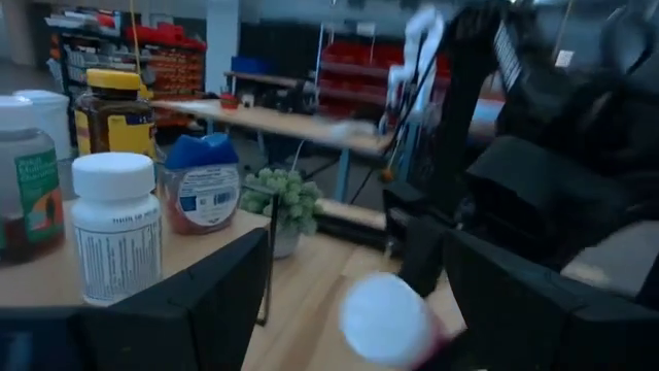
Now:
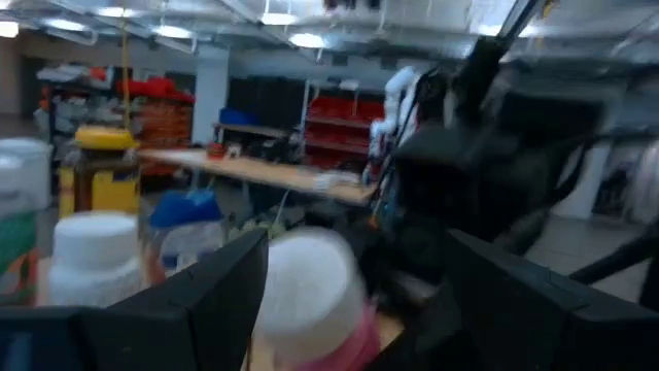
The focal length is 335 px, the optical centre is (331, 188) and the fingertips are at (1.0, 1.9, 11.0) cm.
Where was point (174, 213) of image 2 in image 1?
[190, 155]
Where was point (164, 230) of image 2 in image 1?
[180, 172]
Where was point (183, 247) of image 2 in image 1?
[200, 189]
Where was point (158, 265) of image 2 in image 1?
[176, 208]
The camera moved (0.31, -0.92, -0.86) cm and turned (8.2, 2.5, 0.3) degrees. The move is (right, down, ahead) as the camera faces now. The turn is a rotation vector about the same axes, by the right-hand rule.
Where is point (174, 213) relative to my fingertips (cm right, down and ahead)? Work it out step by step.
Same point in image 1: (190, 155)
Lens distortion: small
With the camera's turn undone = (190, 155) rotated by (-8.2, -2.5, -0.3) degrees = (173, 204)
Parallax in y = 204 - 213 = -9 px, too small to triangulate
Depth by eye ≈ 29.6 cm
Right of the camera ≈ -14.0 cm
Down from the camera ≈ 2.3 cm
From the fingertips = (right, down, depth) - fingertips = (-14.0, 2.3, 29.6) - (1.0, 1.9, 11.0) = (-15.0, 0.4, 18.6) cm
Would the fingertips close on that exact spot? no
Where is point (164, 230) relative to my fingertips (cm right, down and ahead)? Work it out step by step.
Same point in image 1: (180, 172)
Lens distortion: small
With the camera's turn undone = (180, 172) rotated by (-8.2, -2.5, -0.3) degrees = (161, 221)
Parallax in y = 221 - 230 = -9 px, too small to triangulate
Depth by eye ≈ 29.3 cm
Right of the camera ≈ -14.8 cm
Down from the camera ≈ 3.7 cm
From the fingertips = (right, down, depth) - fingertips = (-14.8, 3.7, 29.3) - (1.0, 1.9, 11.0) = (-15.8, 1.8, 18.3) cm
Would the fingertips close on that exact spot? no
